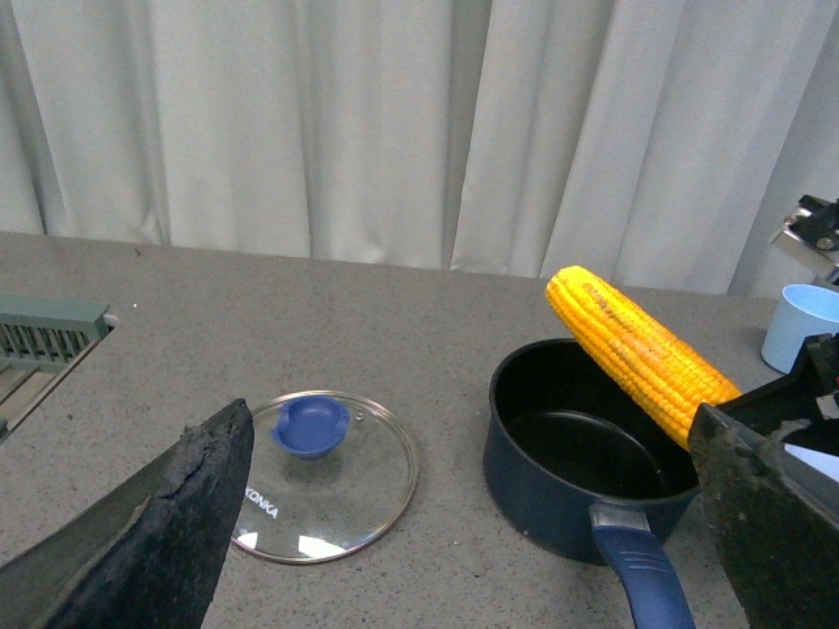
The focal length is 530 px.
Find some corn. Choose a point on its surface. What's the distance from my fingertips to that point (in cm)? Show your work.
Where the fingertips would meet: at (472, 418), depth ≈ 10.2 cm
Corn: at (653, 366), depth ≈ 31.4 cm
Forward = object depth - fingertip depth = 31.4 - 10.2 = 21.2 cm
Right of the fingertips ≈ 13.1 cm
Down from the fingertips ≈ 0.7 cm
Distance = sqrt(forward^2 + right^2 + down^2) = sqrt(21.2^2 + 13.1^2 + 0.7^2) = 24.9 cm
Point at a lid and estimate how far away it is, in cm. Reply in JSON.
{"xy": [316, 505], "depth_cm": 40.2}
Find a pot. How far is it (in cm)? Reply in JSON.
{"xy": [584, 472], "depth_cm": 43.7}
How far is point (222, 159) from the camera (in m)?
0.667
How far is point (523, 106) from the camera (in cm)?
60.3
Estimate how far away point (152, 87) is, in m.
0.630
